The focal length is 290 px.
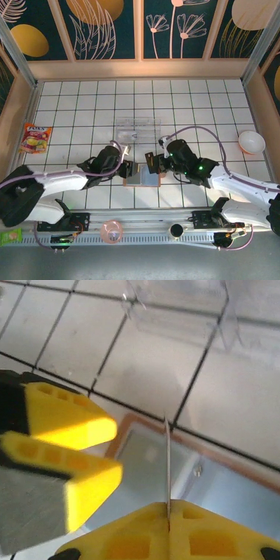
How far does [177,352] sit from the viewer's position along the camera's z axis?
0.248m

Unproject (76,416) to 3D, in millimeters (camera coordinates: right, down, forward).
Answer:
(-41, -2, 193)

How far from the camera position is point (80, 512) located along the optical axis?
0.469ft

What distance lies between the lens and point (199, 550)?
0.071 metres

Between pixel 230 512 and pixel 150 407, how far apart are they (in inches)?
4.16

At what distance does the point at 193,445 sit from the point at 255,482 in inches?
2.10

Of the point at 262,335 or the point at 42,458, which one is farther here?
the point at 262,335

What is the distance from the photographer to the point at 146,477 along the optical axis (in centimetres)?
22.3

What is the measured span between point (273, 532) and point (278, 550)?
0.415 feet

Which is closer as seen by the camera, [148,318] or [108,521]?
[108,521]

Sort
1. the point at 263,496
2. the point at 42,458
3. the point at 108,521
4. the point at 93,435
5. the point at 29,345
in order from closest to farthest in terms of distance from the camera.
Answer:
the point at 42,458
the point at 263,496
the point at 93,435
the point at 108,521
the point at 29,345

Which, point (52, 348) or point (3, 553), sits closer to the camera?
point (3, 553)

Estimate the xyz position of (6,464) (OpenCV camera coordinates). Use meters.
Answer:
(-0.056, 0.019, 0.126)

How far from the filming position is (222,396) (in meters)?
0.216

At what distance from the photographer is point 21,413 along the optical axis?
0.187 m

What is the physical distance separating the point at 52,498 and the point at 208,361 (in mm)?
157

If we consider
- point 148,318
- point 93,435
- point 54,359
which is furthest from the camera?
point 54,359

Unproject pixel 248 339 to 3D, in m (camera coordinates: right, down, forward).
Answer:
(0.083, -0.062, 0.216)

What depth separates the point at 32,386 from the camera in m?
0.186

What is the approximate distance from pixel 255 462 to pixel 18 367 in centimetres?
29.7

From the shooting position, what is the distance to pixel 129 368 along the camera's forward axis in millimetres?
271

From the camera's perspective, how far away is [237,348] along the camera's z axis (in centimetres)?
21.9

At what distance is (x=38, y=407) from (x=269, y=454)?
0.500 feet
